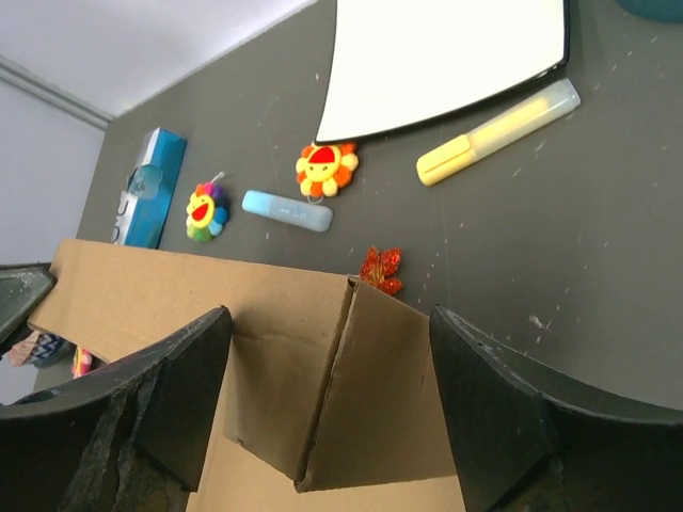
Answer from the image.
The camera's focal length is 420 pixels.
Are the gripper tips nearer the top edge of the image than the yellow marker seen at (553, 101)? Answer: No.
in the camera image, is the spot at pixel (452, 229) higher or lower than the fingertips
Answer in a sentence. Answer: The spot at pixel (452, 229) is higher in the camera image.
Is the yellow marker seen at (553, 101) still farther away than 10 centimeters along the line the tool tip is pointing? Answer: yes
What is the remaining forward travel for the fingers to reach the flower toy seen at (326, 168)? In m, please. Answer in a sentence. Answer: Depth-wise, along the approach, the flower toy seen at (326, 168) lies in front of the fingers by 0.228 meters.
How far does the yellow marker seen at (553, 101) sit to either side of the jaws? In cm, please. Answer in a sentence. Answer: The side-to-side move that centers the gripper on the yellow marker seen at (553, 101) is 14.6 centimeters to the right.
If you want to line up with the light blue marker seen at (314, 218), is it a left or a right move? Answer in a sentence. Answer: In this image, the light blue marker seen at (314, 218) sits on the gripper's left.
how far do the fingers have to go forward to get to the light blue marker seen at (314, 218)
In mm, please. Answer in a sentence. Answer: The along-axis distance from the fingertips to the light blue marker seen at (314, 218) works out to 193 millimeters.
